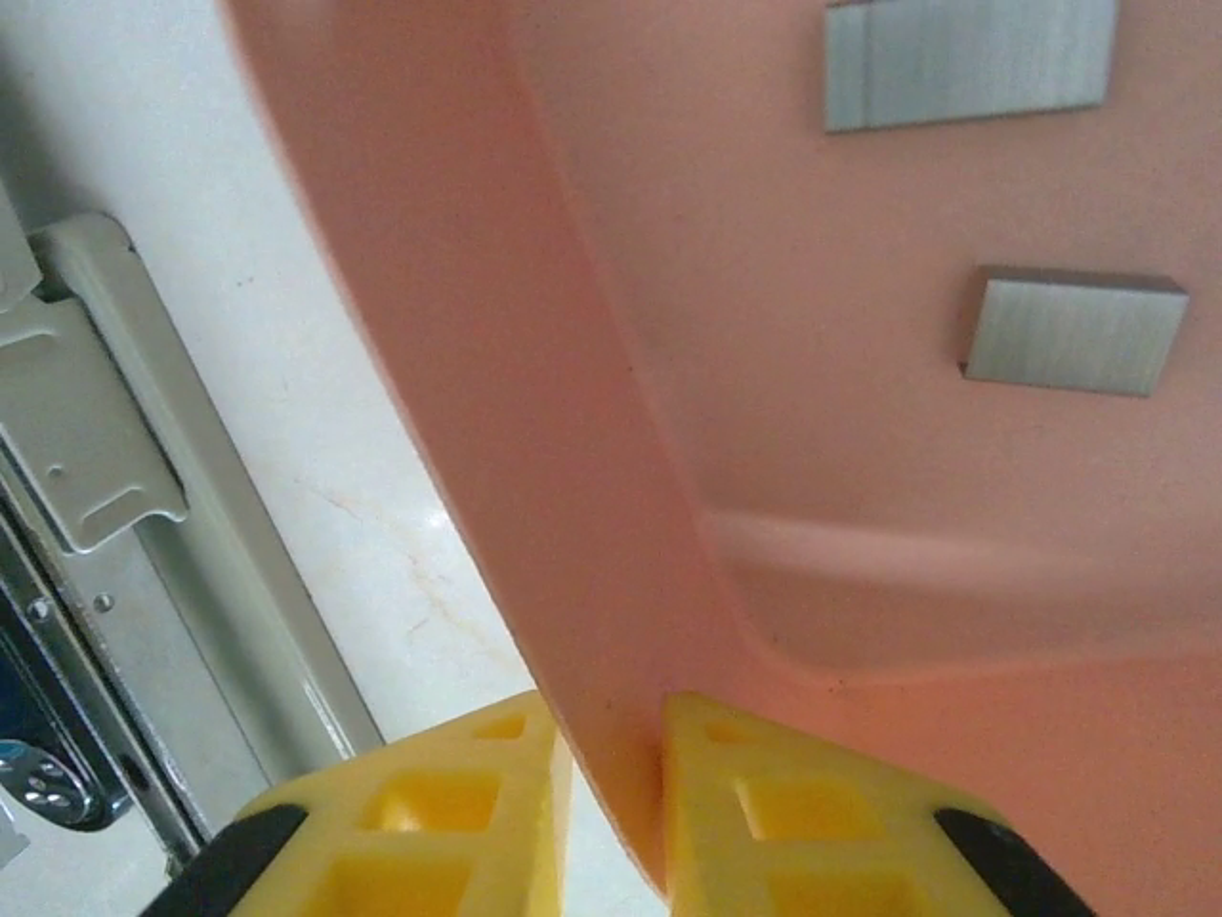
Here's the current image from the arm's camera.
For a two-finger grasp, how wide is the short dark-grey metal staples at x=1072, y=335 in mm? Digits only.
13
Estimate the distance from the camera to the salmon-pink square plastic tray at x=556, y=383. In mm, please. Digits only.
87
